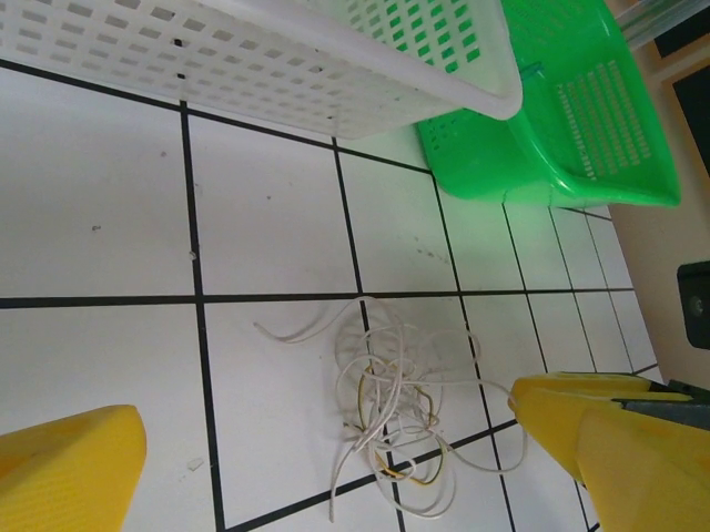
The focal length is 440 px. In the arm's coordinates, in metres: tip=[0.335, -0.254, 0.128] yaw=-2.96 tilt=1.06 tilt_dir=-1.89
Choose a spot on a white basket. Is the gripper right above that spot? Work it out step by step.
White basket: at (318, 65)
Spot straight below the gripper: (167, 441)
Offset right in the picture ~ 0.008 m
Offset up in the picture ~ 0.141 m
Picture right, in the arm's axes = (cos(yaw), sin(yaw)) = (cos(-2.96), sin(-2.96)) = (-0.984, -0.181)
Picture up, in the arm's axes = (-sin(yaw), cos(yaw)) = (0.181, -0.984)
Move = offset right * picture right + offset up * picture up = 0.008 * (-0.984, -0.181) + 0.141 * (0.181, -0.984) = (0.018, -0.140) m
Target = tip + move = (0.335, -0.254) + (0.018, -0.140) = (0.353, -0.394) m
Distance to move = sqrt(0.018**2 + (-0.140)**2) = 0.141 m
Lined up (within 0.02 m)? 0.141 >= 0.02, so no
